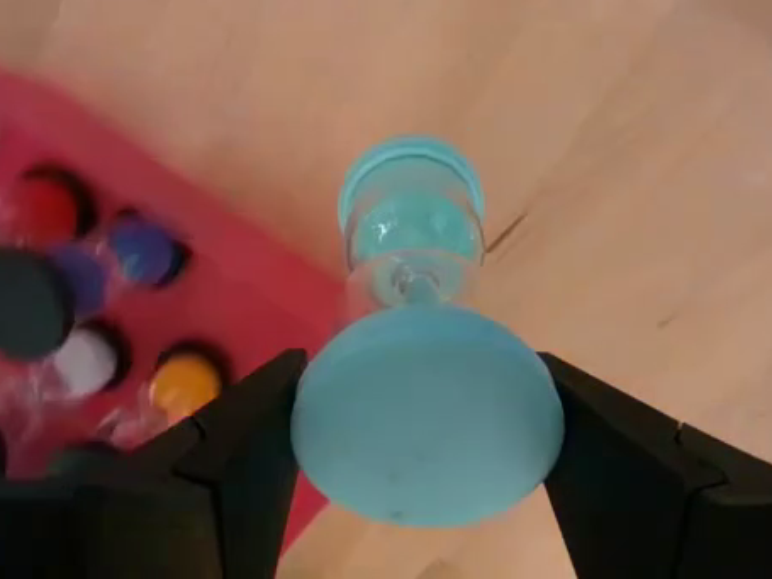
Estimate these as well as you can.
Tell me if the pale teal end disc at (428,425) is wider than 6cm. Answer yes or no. no
